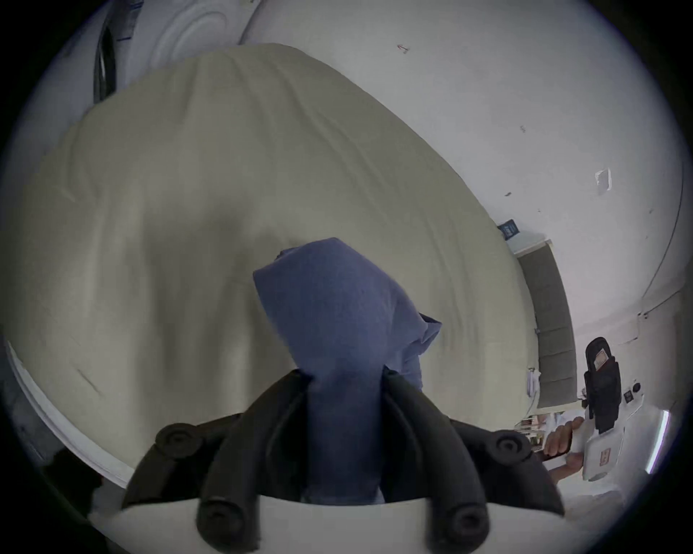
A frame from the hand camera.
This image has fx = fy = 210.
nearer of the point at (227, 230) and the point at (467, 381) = point at (227, 230)
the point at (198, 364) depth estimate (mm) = 117
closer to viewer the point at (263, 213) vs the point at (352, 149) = point at (263, 213)
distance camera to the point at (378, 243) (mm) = 281
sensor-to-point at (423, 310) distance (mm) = 295
